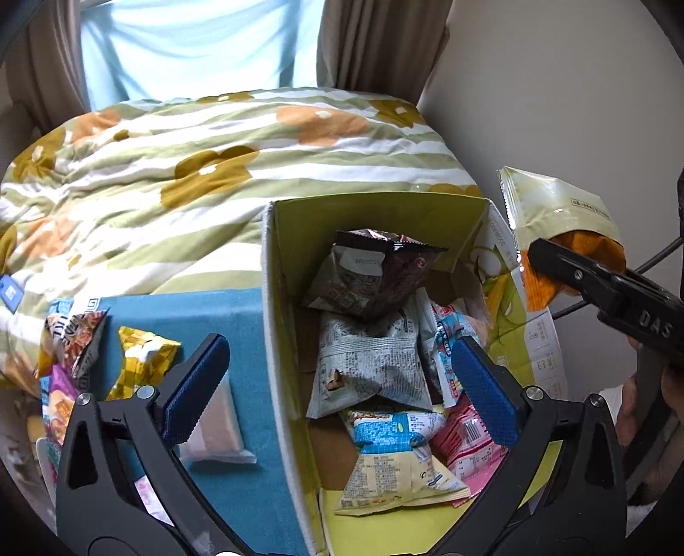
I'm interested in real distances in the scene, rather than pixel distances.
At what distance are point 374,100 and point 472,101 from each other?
43.4 centimetres

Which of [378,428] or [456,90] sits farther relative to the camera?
[456,90]

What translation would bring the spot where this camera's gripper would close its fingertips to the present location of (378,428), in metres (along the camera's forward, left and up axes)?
(0.062, -0.032, -0.108)

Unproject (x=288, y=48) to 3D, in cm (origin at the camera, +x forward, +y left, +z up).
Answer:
(90.4, 24.2, 98.6)

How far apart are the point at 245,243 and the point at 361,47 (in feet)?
3.158

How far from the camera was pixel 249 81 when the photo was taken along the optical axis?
988 millimetres

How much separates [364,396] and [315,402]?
5.0 cm

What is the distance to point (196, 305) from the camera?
29.8cm

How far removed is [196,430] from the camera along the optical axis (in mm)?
191

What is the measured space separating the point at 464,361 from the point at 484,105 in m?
1.004

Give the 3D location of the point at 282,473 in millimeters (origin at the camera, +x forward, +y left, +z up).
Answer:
(209, 62, -225)

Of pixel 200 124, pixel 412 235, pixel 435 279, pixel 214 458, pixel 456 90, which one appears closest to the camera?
pixel 214 458

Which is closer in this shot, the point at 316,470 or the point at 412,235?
the point at 316,470

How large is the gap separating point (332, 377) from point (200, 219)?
49.4 cm

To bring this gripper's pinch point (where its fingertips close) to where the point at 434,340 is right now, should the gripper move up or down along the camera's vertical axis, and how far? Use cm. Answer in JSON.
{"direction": "down", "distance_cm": 3.9}

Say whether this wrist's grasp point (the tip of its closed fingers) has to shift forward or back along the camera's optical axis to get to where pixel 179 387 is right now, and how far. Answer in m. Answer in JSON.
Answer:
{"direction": "back", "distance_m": 0.061}

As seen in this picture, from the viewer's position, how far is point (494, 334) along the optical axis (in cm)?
27.6

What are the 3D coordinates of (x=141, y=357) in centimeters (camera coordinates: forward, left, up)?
(20.6, 21.0, -10.0)

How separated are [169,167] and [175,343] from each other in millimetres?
623

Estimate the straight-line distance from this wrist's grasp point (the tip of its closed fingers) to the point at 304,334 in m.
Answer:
0.169

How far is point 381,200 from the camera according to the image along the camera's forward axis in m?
0.248

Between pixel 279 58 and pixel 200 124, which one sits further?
pixel 279 58

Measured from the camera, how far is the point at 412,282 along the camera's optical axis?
0.236 meters

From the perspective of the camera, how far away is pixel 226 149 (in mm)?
677

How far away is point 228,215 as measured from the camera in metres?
0.554

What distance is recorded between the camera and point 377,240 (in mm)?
211

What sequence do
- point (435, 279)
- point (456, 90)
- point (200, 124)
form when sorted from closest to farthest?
point (435, 279) < point (200, 124) < point (456, 90)
